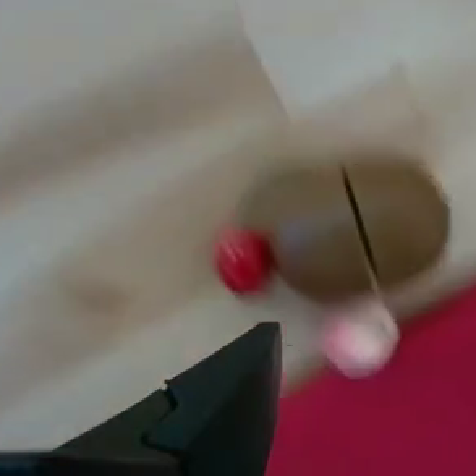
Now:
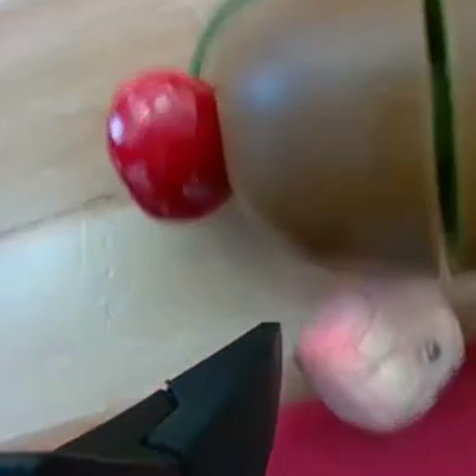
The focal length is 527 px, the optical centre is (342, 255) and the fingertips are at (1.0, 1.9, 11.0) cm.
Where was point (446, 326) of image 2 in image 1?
[384, 314]
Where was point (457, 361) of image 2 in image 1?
[395, 331]
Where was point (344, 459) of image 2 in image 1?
[352, 399]
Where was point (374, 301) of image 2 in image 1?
[353, 313]
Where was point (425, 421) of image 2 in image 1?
[391, 364]
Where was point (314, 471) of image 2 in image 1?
[339, 410]
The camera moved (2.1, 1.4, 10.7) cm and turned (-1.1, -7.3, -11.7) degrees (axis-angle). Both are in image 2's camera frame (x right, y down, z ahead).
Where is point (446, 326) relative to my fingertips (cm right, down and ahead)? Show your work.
In image 1: (384, 314)
Lens distortion: small
Corrected for the turn = (384, 314) rotated by (1.1, 7.3, 11.7) degrees = (440, 319)
Parallax in y = 319 − 326 = -7 px, too small to triangulate
Estimated depth ≈ 9.9 cm
Right of the camera = (x − centre x) × depth ÷ focal length = (446 − 342) × 9.9 ÷ 527 = 2.0 cm
Down from the camera = (y − centre y) × depth ÷ focal length = (326 − 255) × 9.9 ÷ 527 = 1.3 cm
Offset = (right, down, depth) − fingertips = (2.0, 1.3, 9.9) − (1.0, 1.9, 11.0) = (1.0, -0.6, -1.1) cm
Between the fingers? yes
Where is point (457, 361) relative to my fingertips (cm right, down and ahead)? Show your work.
In image 1: (395, 331)
Lens distortion: small, but the parallax is too slight for a reliable depth
Estimated depth ≈ 10.2 cm
Right of the camera = (x − centre x) × depth ÷ focal length = (457 − 342) × 10.2 ÷ 527 = 2.2 cm
Down from the camera = (y − centre y) × depth ÷ focal length = (361 − 255) × 10.2 ÷ 527 = 2.1 cm
Offset = (right, down, depth) − fingertips = (2.2, 2.1, 10.2) − (1.0, 1.9, 11.0) = (1.2, 0.2, -0.8) cm
Between the fingers? yes
